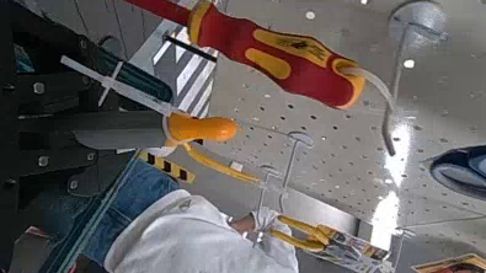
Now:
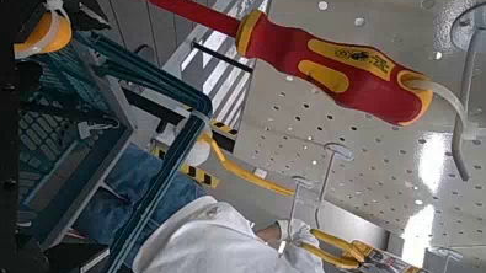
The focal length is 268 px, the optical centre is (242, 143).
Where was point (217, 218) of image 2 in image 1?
[190, 211]
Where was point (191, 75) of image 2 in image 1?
[164, 69]
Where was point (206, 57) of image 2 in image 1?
[179, 50]
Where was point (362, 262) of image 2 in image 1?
[327, 244]
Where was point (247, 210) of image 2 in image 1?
[227, 205]
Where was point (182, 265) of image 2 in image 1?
[156, 259]
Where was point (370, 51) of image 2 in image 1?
[310, 41]
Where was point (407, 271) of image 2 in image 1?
[367, 250]
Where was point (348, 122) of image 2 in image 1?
[307, 111]
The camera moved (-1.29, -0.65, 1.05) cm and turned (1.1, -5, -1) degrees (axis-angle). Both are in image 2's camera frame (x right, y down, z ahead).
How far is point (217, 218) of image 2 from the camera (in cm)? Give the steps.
Match in image 1: (190, 211)
Lens distortion: small
Without the rotation = (190, 211) rotated by (-1.1, 5, 1) degrees = (213, 215)
Shift in x = 213 − 217 = -4 px, too small to triangulate
Depth ≈ 85.5 cm
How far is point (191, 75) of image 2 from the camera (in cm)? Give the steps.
Match in image 1: (164, 69)
Lens distortion: small
Without the rotation = (164, 69) rotated by (-1.1, 5, 1) degrees = (190, 75)
Shift in x = 190 − 191 = -1 px, too small to triangulate
Depth ≈ 255.0 cm
